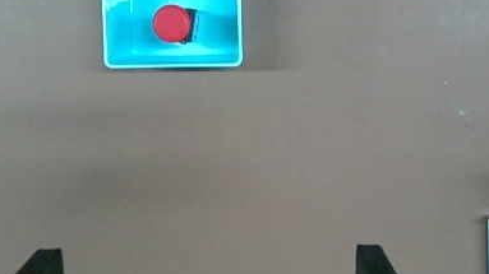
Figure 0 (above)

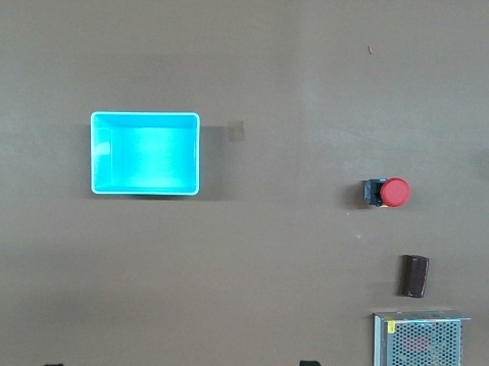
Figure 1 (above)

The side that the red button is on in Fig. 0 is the left.
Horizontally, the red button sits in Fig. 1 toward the right.
